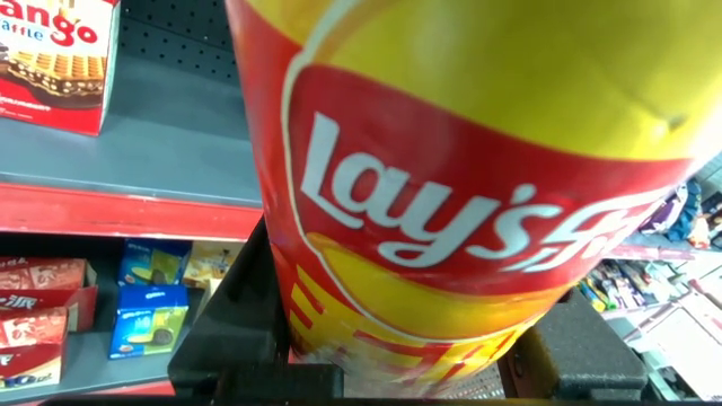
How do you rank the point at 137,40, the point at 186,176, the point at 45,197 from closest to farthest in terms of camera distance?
1. the point at 45,197
2. the point at 186,176
3. the point at 137,40

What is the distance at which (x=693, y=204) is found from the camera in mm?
1116

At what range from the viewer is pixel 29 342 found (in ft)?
1.52

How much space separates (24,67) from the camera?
310mm

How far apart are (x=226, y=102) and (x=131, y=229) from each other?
0.25 metres

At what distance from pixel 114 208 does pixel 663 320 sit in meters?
1.74

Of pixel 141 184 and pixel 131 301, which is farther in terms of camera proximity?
pixel 131 301

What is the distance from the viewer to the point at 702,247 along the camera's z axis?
4.080 feet

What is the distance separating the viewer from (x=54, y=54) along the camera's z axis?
1.031 feet

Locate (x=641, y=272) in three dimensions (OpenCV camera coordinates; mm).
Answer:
(1285, 324, 1682)

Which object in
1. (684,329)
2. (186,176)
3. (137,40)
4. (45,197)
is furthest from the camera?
(684,329)

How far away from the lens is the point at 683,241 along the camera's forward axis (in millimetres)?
1193

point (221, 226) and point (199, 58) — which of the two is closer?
point (221, 226)

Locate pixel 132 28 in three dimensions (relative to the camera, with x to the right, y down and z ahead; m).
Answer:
(-0.299, -0.228, 0.488)

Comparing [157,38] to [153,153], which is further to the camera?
[157,38]

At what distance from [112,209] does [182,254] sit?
0.33 meters

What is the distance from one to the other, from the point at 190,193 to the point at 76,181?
0.296ft

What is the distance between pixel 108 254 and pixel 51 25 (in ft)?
1.59

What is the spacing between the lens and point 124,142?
0.38 meters

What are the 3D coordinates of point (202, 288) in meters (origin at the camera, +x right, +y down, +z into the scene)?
(-0.297, 0.164, 0.701)

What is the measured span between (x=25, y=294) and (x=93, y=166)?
12.55 inches

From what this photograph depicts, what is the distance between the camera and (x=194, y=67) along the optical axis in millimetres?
544

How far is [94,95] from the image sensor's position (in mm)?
345
